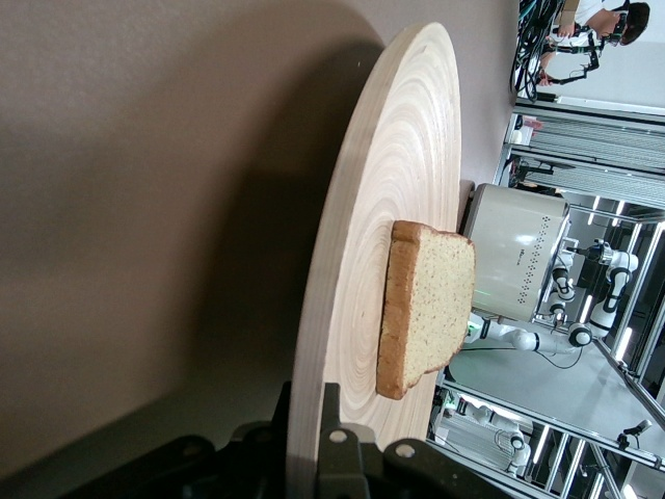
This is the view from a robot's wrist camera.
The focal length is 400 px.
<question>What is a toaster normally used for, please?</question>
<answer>Toasting slices of bread</answer>
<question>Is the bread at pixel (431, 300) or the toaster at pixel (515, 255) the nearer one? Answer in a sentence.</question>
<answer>Of the bread at pixel (431, 300) and the toaster at pixel (515, 255), nearest the camera position is the bread.</answer>
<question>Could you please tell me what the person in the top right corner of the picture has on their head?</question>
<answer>Something dark, like a headset or cap</answer>
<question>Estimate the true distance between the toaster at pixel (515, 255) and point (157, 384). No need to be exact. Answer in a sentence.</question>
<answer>distance from the toaster at pixel (515, 255) to point (157, 384) is roughly 74 cm</answer>
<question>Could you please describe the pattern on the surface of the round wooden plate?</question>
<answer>It has curved, ring-like wood grain lines.</answer>
